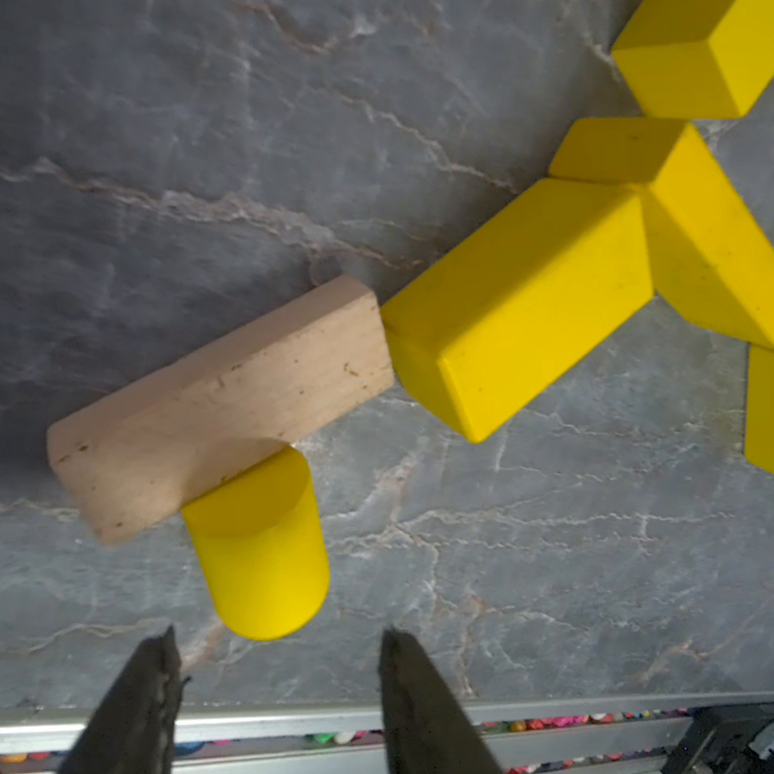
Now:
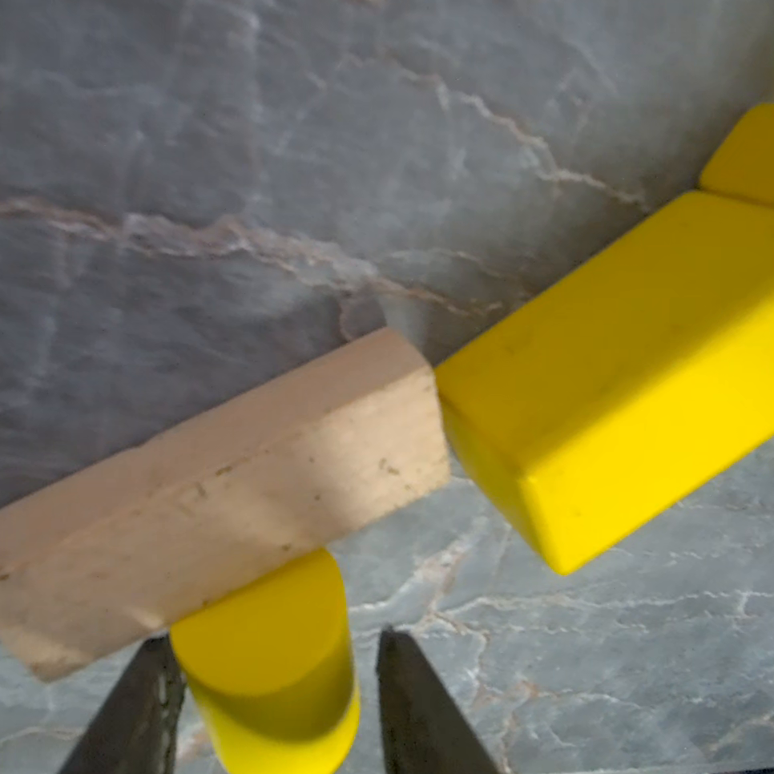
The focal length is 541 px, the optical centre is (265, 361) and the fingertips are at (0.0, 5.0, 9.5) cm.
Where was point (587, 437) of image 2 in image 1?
[478, 328]
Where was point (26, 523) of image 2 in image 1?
[93, 415]
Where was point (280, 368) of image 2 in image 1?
[269, 306]
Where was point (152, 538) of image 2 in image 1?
[186, 421]
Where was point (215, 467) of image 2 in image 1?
[230, 365]
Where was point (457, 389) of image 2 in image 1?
[394, 316]
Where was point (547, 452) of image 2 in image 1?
[453, 340]
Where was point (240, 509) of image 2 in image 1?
[247, 399]
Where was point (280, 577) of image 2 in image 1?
[275, 461]
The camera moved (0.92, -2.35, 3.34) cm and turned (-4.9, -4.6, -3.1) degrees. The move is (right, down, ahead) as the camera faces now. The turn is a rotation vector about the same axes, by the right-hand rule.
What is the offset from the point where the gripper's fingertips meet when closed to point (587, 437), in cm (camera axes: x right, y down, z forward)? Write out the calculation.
Match in image 1: (478, 328)
Lens distortion: small
With the camera's turn undone = (478, 328) rotated by (4.9, 4.6, 3.1) degrees = (535, 292)
Parallax in y = 292 - 437 = -145 px
Pixels from centre = 292 - 361 = -69 px
Depth = (focal length × move down - pixels from centre × move ahead) / parallax = (541 × (-2.35) - (-69) × 3.34) / (-145) = (-1271.35 - (-230.46)) / (-145) = -1040.89 / (-145) = 7.2 cm
Right of the camera = (x - centre x) × depth / focal length = (587 - 265) × 7.2 / 541 = 4.3 cm
Down from the camera = (y - centre y) × depth / focal length = (437 - 361) × 7.2 / 541 = 1.0 cm
Offset = (right, down, depth) - fingertips = (4.3, 1.0, 7.2) - (0.0, 5.0, 9.5) = (4.3, -4.0, -2.3) cm
Between the fingers? no
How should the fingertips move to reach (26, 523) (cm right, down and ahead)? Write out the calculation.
Match in image 1: (93, 415)
Lens distortion: small
With the camera's turn undone = (93, 415) rotated by (4.9, 4.6, 3.1) degrees = (139, 360)
Parallax in y = 360 - 523 = -163 px
Pixels from centre = 360 - 361 = -1 px
Depth = (focal length × move down - pixels from centre × move ahead) / parallax = (541 × (-2.35) - (-1) × 3.34) / (-163) = (-1271.35 - (-3.34)) / (-163) = -1268.01 / (-163) = 7.8 cm
Right of the camera = (x - centre x) × depth / focal length = (26 - 265) × 7.8 / 541 = -3.4 cm
Down from the camera = (y - centre y) × depth / focal length = (523 - 361) × 7.8 / 541 = 2.3 cm
Offset = (right, down, depth) - fingertips = (-3.4, 2.3, 7.8) - (0.0, 5.0, 9.5) = (-3.4, -2.7, -1.7) cm
Between the fingers? no
